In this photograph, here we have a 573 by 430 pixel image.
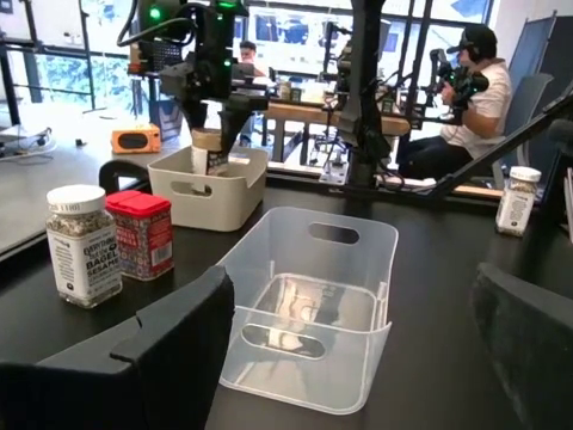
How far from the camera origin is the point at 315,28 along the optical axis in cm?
313.4

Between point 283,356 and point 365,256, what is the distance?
0.187 m

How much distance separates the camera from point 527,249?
0.606 m

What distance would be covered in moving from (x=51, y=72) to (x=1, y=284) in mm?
4180

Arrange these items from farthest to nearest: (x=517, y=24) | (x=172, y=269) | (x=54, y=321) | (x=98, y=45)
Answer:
1. (x=98, y=45)
2. (x=517, y=24)
3. (x=172, y=269)
4. (x=54, y=321)

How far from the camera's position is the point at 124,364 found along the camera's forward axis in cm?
5.9

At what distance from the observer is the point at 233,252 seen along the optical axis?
341 millimetres

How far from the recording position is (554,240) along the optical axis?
25.55 inches

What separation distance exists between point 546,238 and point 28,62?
4541 mm

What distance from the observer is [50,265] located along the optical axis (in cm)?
47.6

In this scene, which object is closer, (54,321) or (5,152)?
(54,321)

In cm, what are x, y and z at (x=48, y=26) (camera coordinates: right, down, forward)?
(-214.4, -170.0, 365.5)

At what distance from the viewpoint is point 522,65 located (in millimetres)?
2914

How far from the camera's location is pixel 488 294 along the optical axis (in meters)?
0.092

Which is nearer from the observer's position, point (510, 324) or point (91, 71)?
point (510, 324)

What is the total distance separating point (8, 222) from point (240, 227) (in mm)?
2484

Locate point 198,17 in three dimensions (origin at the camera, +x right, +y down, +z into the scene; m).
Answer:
(-0.119, -0.271, 0.541)

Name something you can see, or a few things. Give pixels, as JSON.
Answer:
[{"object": "seated person", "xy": [496, 94]}]
